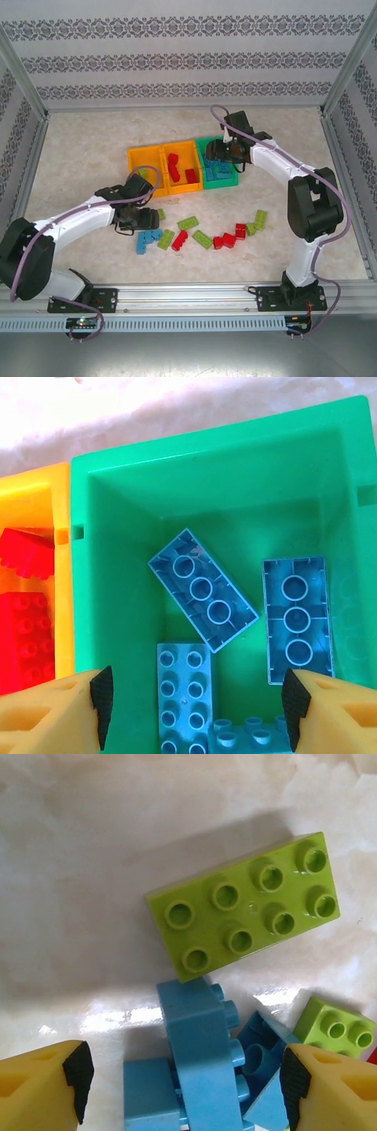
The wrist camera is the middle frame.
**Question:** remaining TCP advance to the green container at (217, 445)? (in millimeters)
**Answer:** approximately 58 mm

